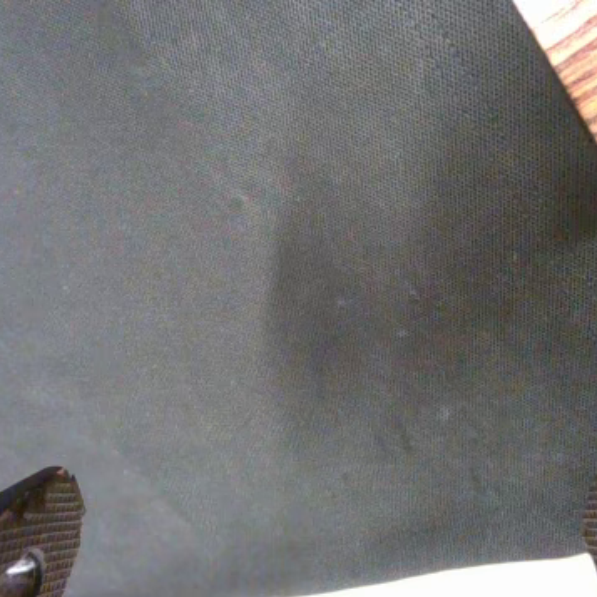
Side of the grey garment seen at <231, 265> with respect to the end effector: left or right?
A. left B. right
A. left
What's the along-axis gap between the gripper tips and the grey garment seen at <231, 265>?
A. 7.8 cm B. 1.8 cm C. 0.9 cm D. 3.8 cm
A. 7.8 cm
